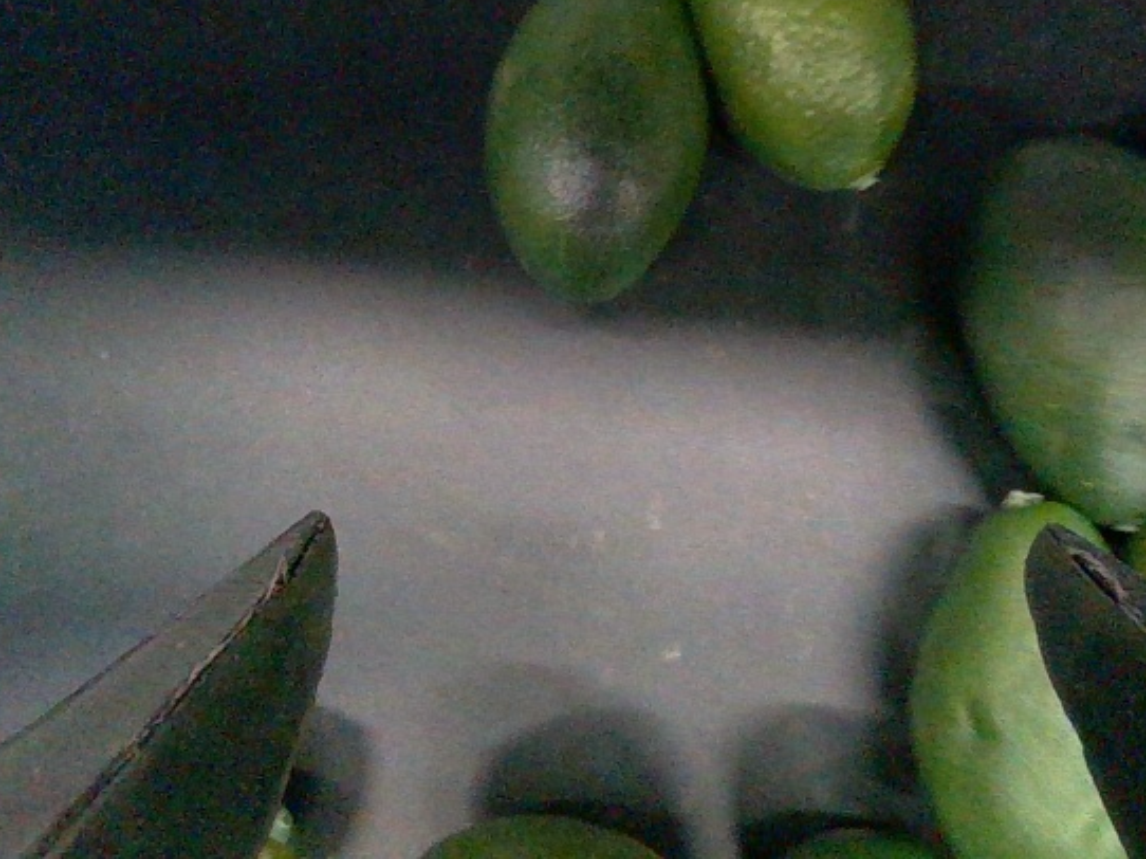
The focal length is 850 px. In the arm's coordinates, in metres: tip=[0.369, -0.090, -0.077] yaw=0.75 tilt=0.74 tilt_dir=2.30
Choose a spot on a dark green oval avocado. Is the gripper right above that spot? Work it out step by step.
Dark green oval avocado: at (593, 121)
Spot straight below the gripper: (625, 547)
Offset right in the picture ~ -0.012 m
Offset up in the picture ~ 0.100 m
Picture right, in the arm's axes = (cos(yaw), sin(yaw)) = (cos(0.75), sin(0.75)) = (0.732, 0.682)
Picture up, in the arm's axes = (-sin(yaw), cos(yaw)) = (-0.682, 0.732)
Move = offset right * picture right + offset up * picture up = -0.012 * (0.732, 0.682) + 0.100 * (-0.682, 0.732) = (-0.077, 0.065) m
New position = tip + move = (0.369, -0.090) + (-0.077, 0.065) = (0.292, -0.025) m
Distance to move = sqrt((-0.077)**2 + 0.065**2) = 0.101 m
Lined up (within 0.02 m)? 0.101 >= 0.02, so no
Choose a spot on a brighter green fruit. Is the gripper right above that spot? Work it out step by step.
Brighter green fruit: at (802, 32)
Spot straight below the gripper: (625, 547)
Offset right in the picture ~ 0.039 m
Offset up in the picture ~ 0.125 m
Picture right, in the arm's axes = (cos(yaw), sin(yaw)) = (cos(0.75), sin(0.75)) = (0.732, 0.682)
Picture up, in the arm's axes = (-sin(yaw), cos(yaw)) = (-0.682, 0.732)
Move = offset right * picture right + offset up * picture up = 0.039 * (0.732, 0.682) + 0.125 * (-0.682, 0.732) = (-0.057, 0.118) m
New position = tip + move = (0.369, -0.090) + (-0.057, 0.118) = (0.312, 0.028) m
Distance to move = sqrt((-0.057)**2 + 0.118**2) = 0.131 m
Lined up (within 0.02 m)? 0.131 >= 0.02, so no
